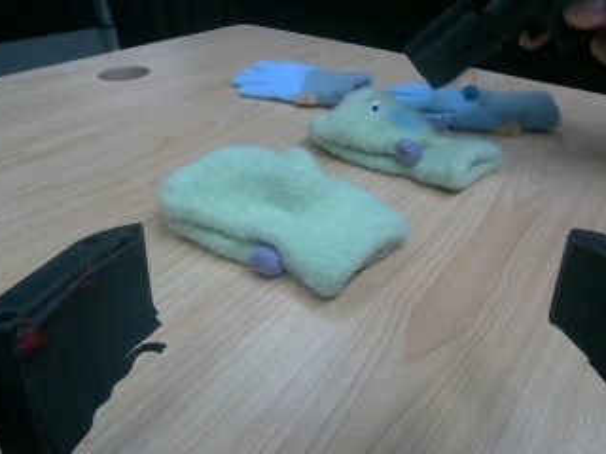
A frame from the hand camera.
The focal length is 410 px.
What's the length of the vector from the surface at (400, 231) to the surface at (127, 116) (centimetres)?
25.2 centimeters.
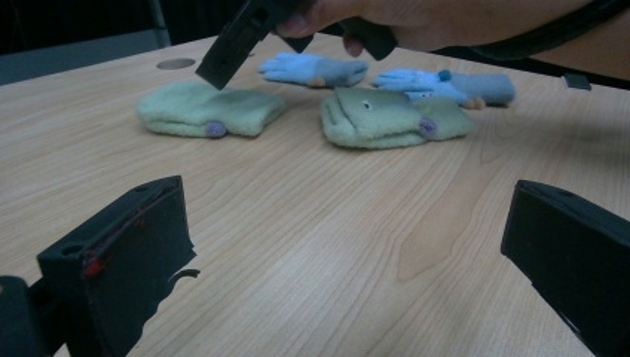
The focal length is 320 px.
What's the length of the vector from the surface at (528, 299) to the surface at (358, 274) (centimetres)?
7.6 centimeters.
